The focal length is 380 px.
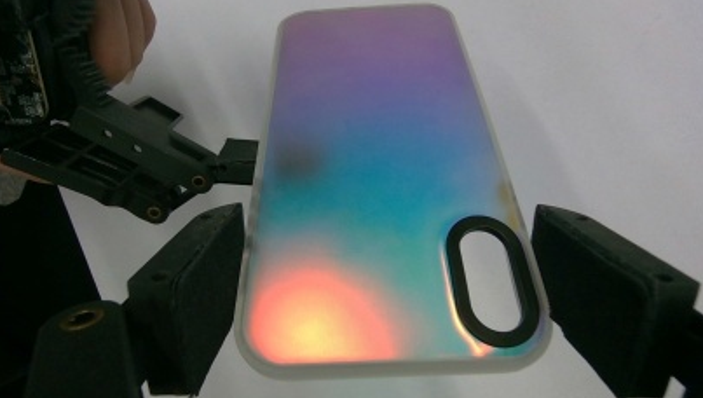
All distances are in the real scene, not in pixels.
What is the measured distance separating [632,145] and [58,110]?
31.1 centimetres

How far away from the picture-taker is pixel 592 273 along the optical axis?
74 millimetres

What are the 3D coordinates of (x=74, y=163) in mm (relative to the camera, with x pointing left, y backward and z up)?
(101, -137, 13)

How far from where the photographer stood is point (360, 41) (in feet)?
0.47

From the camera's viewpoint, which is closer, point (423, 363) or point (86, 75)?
point (423, 363)

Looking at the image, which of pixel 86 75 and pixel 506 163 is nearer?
pixel 86 75

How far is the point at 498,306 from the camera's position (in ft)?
0.75

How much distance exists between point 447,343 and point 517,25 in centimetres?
26.6

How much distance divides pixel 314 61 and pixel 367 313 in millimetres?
91

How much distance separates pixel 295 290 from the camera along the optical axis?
78mm

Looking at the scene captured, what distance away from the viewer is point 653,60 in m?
0.26

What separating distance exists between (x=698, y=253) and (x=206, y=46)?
35.2cm

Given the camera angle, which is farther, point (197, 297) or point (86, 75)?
point (86, 75)

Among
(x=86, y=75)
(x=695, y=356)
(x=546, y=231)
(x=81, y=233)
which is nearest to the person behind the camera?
(x=695, y=356)

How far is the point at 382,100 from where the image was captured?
0.11 m

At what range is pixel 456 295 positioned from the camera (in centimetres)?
7.7

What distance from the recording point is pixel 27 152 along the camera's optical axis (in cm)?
13.1

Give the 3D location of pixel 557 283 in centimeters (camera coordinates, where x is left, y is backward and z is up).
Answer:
(-4.7, -8.5, -1.9)

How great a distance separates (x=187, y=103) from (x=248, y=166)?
0.14 metres

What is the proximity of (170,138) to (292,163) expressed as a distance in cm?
7.4

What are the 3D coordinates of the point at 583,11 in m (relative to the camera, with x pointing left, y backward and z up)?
(-0.166, -0.269, 0.134)

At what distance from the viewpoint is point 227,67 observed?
265mm

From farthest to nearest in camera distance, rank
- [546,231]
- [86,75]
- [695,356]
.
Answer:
[86,75]
[546,231]
[695,356]
